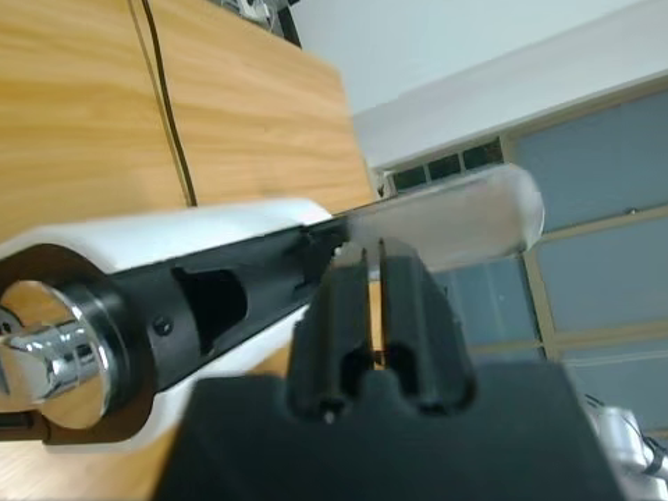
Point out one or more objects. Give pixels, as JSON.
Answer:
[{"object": "raised lever", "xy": [443, 216]}]

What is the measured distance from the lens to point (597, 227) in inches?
87.56

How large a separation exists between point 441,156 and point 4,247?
8.428ft

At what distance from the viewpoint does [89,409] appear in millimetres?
175

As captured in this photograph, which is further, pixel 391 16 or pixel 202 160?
pixel 391 16

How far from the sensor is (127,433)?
182 millimetres

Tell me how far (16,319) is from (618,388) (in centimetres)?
286.9

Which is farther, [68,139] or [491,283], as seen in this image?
[491,283]

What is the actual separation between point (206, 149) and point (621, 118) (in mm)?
2364

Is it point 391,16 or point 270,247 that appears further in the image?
point 391,16

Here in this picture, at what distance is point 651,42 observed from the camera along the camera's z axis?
6.194 ft

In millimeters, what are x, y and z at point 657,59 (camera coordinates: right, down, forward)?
(1507, -894, 1886)

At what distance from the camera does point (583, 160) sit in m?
2.221

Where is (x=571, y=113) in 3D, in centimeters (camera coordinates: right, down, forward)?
(128.2, -74.0, 221.6)

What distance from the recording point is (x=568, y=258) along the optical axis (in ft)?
7.559

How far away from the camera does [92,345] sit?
0.167 meters

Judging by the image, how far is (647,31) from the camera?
6.204 feet

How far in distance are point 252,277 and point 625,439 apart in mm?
489
